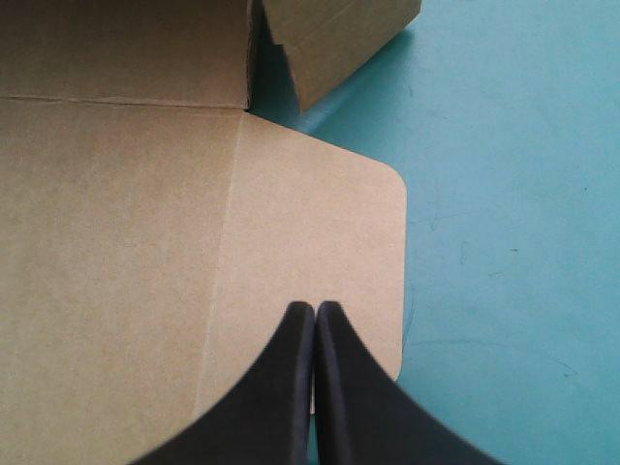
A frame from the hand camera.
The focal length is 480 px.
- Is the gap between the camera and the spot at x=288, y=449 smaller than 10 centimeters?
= Yep
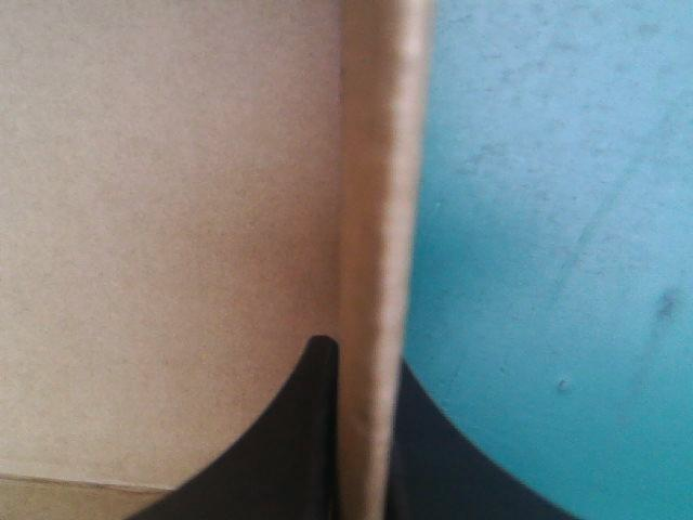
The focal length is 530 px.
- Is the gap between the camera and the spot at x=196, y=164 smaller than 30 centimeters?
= Yep
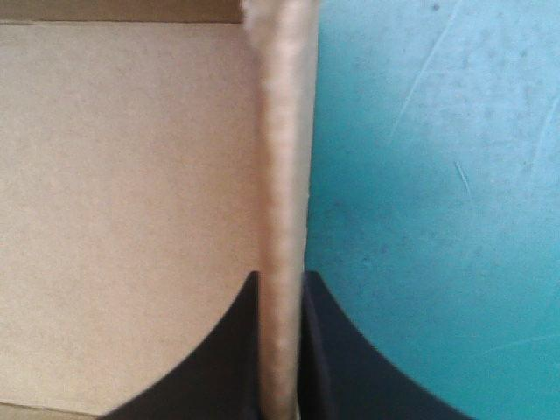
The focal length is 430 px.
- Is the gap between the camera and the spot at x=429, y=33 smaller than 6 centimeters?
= Nope
